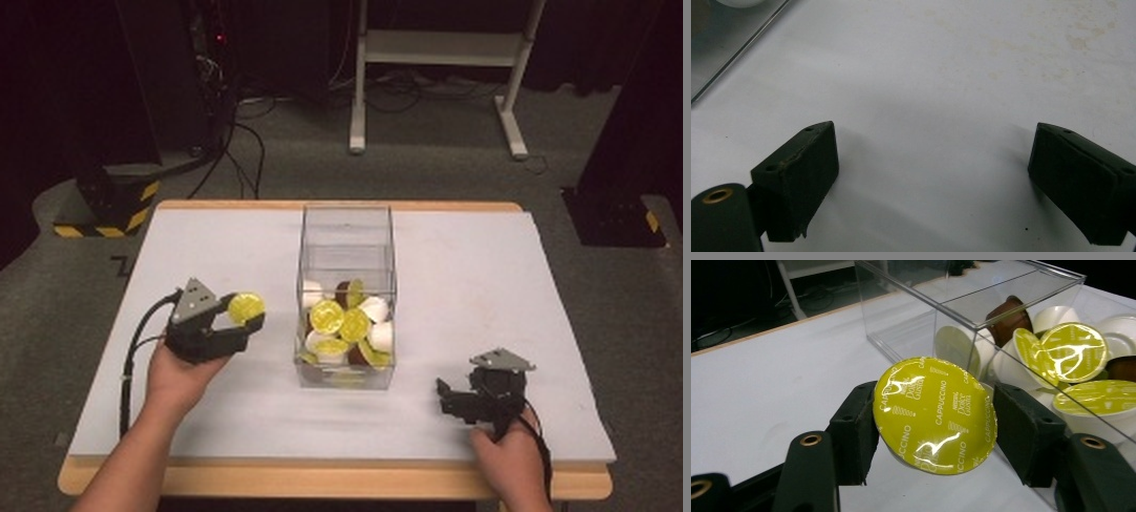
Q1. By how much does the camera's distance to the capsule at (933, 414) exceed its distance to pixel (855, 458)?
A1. In this image, the capsule at (933, 414) is behind pixel (855, 458) by roughly 0.8 inches.

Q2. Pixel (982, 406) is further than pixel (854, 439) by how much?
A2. Taking pixel (854, 439) as the reference, pixel (982, 406) is farther away by 1.1 inches.

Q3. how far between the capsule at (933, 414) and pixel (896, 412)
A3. In the real scene, the capsule at (933, 414) and pixel (896, 412) are separated by 0.6 inches, point to point.

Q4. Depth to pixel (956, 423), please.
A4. The range from the camera to pixel (956, 423) is 3.6 inches.

